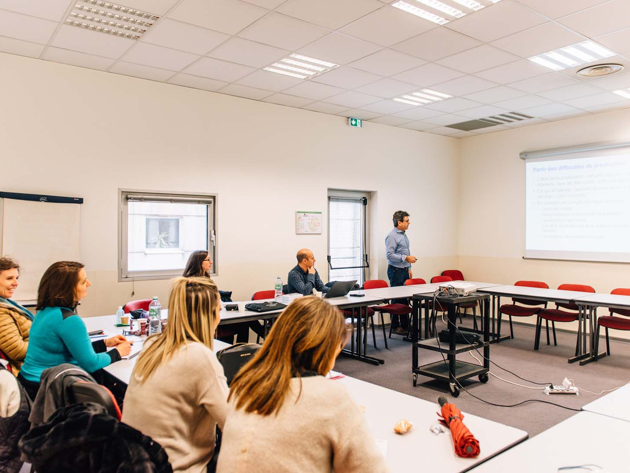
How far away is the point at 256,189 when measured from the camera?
19.6 feet

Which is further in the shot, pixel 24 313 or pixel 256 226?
pixel 256 226

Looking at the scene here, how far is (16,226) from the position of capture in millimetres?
4331

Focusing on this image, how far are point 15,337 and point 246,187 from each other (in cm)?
352

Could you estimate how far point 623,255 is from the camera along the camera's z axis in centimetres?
630

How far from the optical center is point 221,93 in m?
5.66

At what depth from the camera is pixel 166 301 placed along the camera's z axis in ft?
17.6

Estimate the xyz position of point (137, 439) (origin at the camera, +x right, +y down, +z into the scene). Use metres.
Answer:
(-0.49, 0.56, 1.29)

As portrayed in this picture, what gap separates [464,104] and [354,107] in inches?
57.4

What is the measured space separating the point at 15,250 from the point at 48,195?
58 centimetres

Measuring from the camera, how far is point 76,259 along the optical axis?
182 inches

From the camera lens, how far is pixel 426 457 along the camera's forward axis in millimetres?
1593

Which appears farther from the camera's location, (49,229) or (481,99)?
(481,99)

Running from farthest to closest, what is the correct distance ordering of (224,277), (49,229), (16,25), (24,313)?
1. (224,277)
2. (49,229)
3. (16,25)
4. (24,313)

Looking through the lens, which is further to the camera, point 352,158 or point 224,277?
point 352,158

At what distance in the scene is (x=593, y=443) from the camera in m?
1.65

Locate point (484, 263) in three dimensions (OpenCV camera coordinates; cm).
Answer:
(293, 46, 801)

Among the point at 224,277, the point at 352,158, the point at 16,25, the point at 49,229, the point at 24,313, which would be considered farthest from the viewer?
the point at 352,158

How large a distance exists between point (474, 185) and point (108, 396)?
7596 mm

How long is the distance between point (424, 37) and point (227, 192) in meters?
2.89

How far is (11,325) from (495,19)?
13.2 ft

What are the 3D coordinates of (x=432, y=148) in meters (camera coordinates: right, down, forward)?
(2.05, -1.52, 8.06)

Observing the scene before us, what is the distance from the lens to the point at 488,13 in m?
3.59
